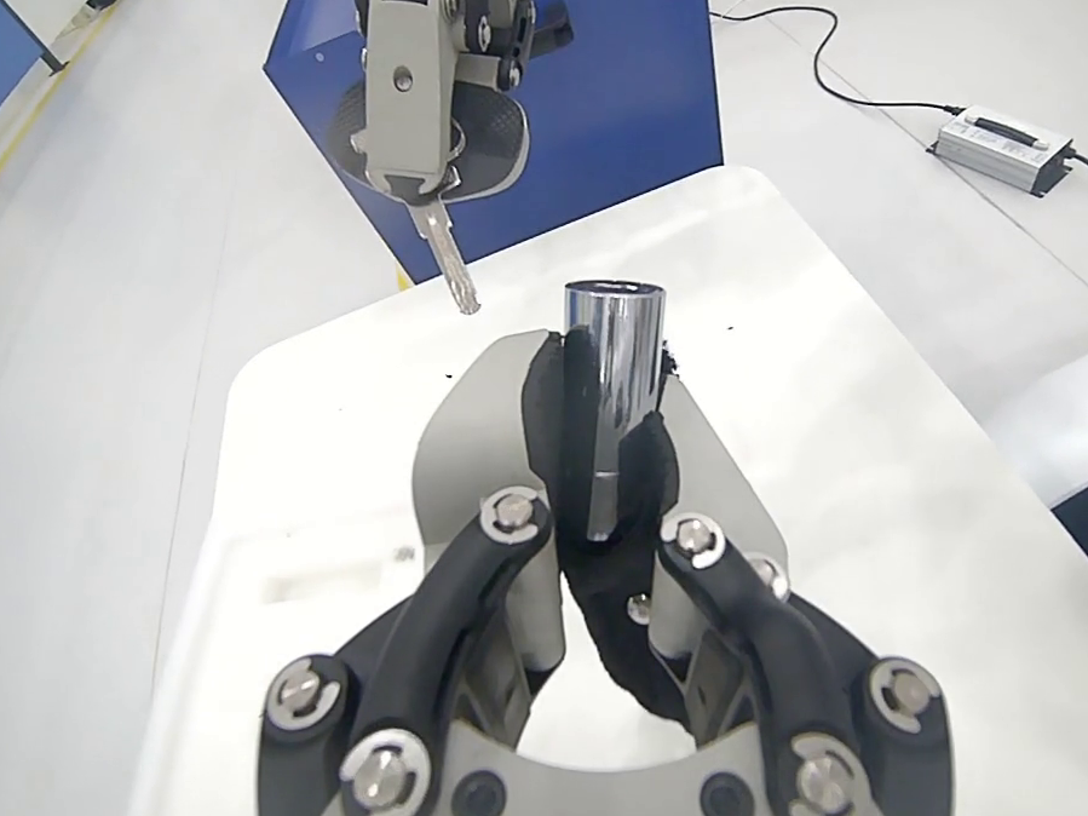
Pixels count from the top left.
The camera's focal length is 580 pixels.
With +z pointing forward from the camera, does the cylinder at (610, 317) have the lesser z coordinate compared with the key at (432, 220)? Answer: Yes.
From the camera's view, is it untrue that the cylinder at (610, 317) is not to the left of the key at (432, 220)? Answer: No.
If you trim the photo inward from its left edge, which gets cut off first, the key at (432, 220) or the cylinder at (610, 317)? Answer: The key.
